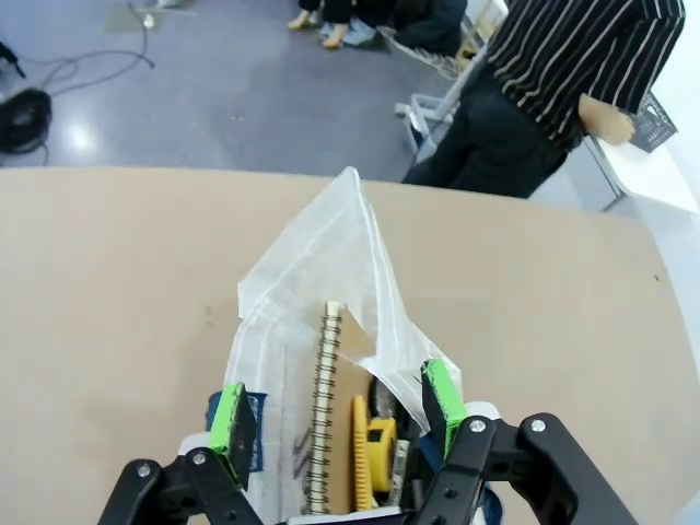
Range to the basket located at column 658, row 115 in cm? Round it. 94 cm
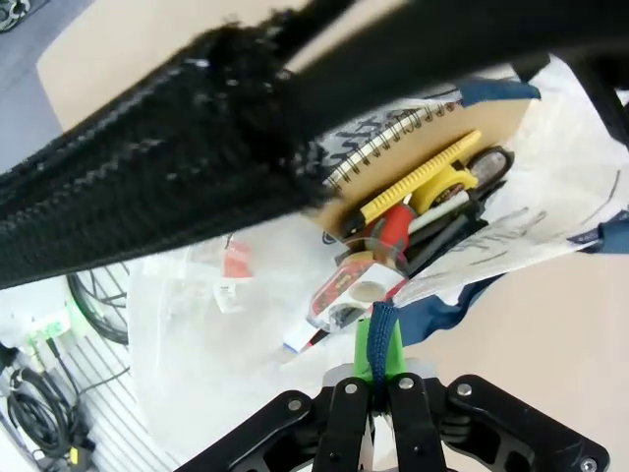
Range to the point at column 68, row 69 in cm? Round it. 33 cm
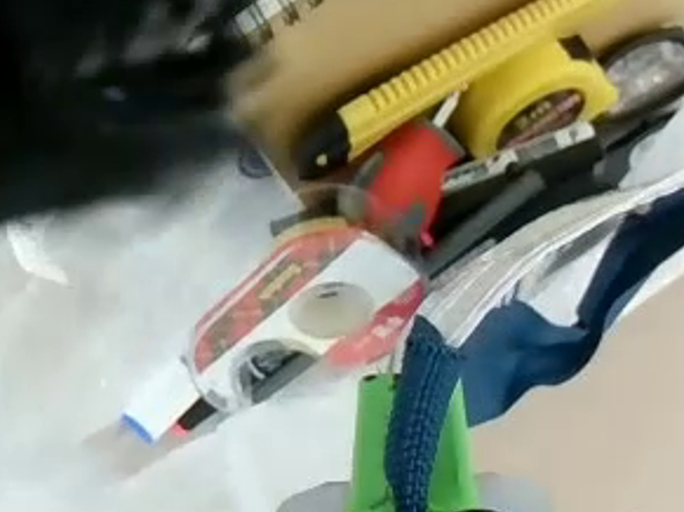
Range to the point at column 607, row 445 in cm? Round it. 38 cm
